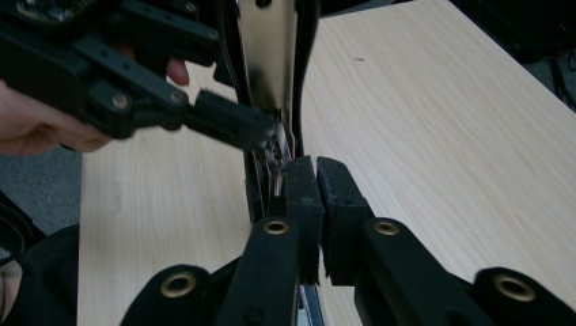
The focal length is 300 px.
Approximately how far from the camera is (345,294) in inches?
10.38

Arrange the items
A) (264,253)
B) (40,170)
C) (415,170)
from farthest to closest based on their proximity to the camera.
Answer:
(40,170) > (415,170) > (264,253)

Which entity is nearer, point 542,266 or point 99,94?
point 99,94

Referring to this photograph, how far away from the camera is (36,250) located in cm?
31.3

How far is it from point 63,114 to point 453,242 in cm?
32.2

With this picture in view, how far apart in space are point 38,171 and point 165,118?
1216mm

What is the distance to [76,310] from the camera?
262 mm

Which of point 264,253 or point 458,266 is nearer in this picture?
point 264,253

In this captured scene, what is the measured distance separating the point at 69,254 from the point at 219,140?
26.3cm

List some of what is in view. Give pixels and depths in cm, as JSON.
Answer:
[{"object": "metal staple channel", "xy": [266, 55], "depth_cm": 12.0}]

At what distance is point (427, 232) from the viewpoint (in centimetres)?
29.1

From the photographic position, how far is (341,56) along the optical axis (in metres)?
0.427

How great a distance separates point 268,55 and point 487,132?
34.1cm

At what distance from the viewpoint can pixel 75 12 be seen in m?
0.118

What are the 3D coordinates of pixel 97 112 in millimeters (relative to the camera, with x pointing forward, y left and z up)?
(119, 77, 21)

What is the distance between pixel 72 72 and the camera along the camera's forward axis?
0.355 ft

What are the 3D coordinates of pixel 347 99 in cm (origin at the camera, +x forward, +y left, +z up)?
(38.3, -7.8, 8.3)

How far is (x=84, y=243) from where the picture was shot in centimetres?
28.6
